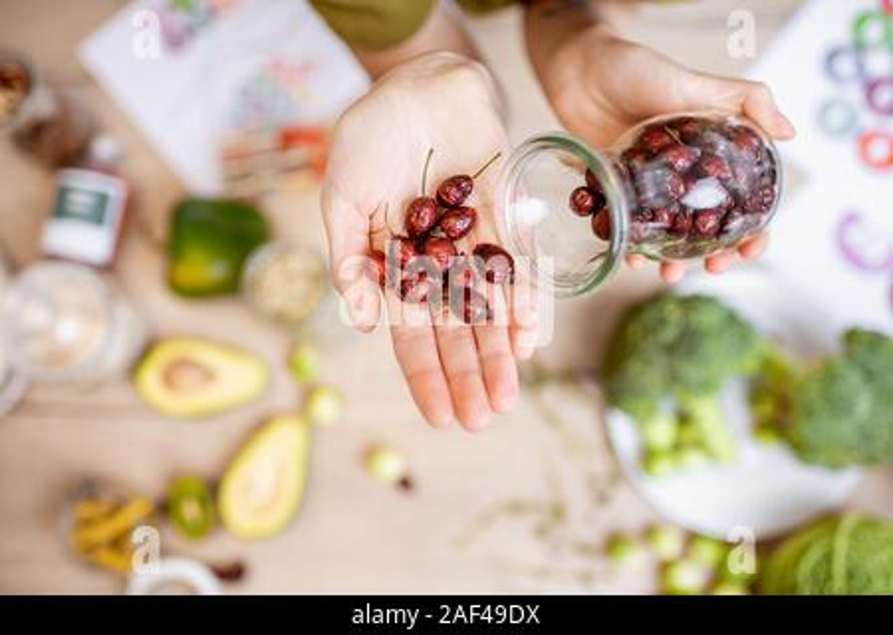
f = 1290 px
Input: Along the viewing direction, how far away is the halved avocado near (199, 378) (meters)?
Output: ~1.061 meters.
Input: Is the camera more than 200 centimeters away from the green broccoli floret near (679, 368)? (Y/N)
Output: N.
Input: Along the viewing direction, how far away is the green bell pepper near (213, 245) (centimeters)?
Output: ~104.3 centimeters.
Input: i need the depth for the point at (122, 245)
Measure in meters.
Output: ~1.091 meters.
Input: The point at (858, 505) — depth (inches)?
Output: ~41.0 inches.
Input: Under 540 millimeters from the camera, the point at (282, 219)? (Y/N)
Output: N.
